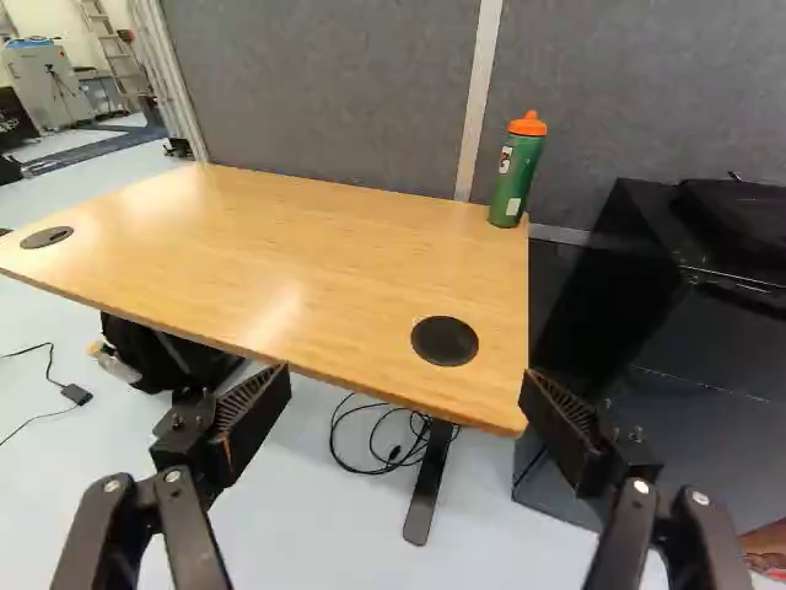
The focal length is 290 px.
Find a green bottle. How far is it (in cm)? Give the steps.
Pixel: (516, 176)
Edges: (499, 165), (535, 173)
Size in the image = √((535 - 499)² + (173 - 165)²) = 37 px
Real size ≈ 7.4 cm
Depth = focal length × real size / size in the image = 290 × 7.4 / 37 = 58.0 cm
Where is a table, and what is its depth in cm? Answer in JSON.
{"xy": [332, 289], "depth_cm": 49.5}
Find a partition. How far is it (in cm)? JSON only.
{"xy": [322, 92], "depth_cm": 73.3}
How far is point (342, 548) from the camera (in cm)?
73.4
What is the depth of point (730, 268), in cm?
37.1
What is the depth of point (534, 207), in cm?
76.5
